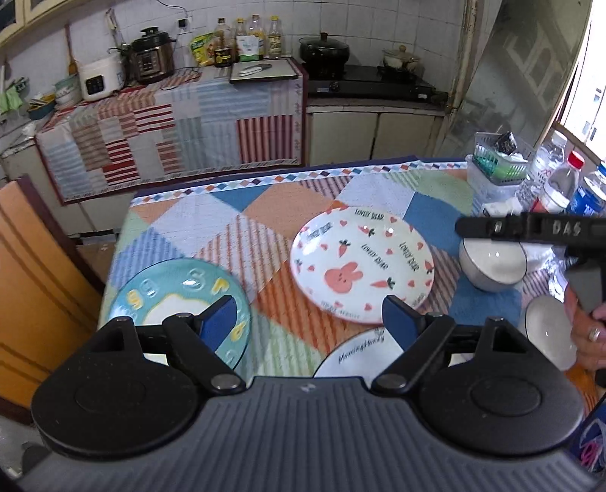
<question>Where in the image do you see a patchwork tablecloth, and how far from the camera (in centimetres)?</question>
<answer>(261, 212), 48 centimeters</answer>
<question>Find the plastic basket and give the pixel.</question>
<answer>(496, 163)</answer>
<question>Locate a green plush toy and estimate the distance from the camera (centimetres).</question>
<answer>I'd need a view that shows the green plush toy, and this one doesn't.</answer>
